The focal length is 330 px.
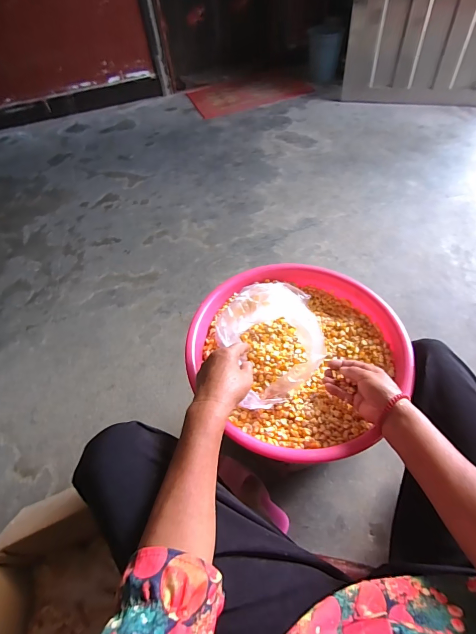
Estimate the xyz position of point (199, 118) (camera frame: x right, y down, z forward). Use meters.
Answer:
(-0.224, -1.158, 1.944)

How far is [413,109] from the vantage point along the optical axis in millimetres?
1803

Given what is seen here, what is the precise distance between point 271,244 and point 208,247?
0.252 metres

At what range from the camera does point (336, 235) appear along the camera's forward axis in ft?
4.183

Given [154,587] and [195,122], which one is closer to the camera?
[154,587]

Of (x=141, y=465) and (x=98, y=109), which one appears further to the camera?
(x=98, y=109)

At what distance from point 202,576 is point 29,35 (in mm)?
2591

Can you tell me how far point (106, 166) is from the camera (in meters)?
1.724

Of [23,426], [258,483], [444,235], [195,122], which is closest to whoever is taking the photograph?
[258,483]

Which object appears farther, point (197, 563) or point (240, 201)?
point (240, 201)

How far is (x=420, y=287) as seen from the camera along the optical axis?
1.067m

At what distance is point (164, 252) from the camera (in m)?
1.301

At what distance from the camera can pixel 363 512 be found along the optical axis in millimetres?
728

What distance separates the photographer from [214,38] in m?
2.090

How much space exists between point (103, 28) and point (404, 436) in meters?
2.476

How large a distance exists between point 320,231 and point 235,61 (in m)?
1.702

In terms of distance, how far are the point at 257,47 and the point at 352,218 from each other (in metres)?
1.645

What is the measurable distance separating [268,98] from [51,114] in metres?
1.349

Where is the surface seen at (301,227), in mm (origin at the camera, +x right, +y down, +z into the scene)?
(250, -355, 1321)

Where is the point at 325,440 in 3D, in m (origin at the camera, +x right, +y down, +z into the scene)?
(0.124, 0.176, 0.475)

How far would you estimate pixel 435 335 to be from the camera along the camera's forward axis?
98.4cm

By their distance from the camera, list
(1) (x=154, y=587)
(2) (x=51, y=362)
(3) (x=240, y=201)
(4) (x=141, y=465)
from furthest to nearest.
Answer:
(3) (x=240, y=201), (2) (x=51, y=362), (4) (x=141, y=465), (1) (x=154, y=587)

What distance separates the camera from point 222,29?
205.5cm
